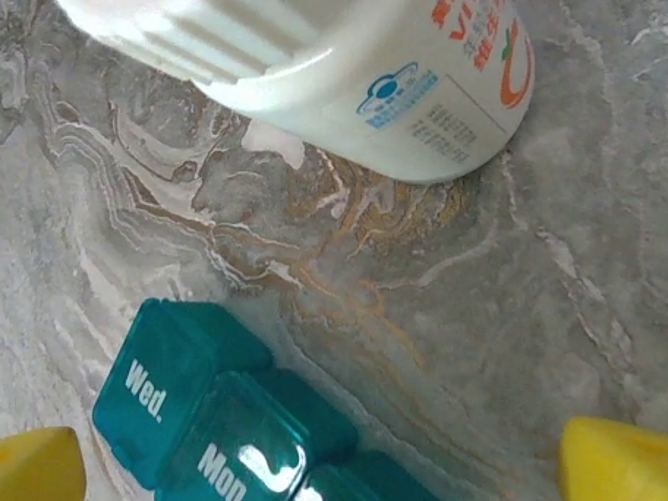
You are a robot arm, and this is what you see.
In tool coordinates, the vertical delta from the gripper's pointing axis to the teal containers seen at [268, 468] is 0.020 metres down.
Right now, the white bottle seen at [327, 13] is 0.067 metres from the gripper tips.
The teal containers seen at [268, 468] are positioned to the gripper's left.
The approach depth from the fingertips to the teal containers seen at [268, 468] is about 0.015 metres.
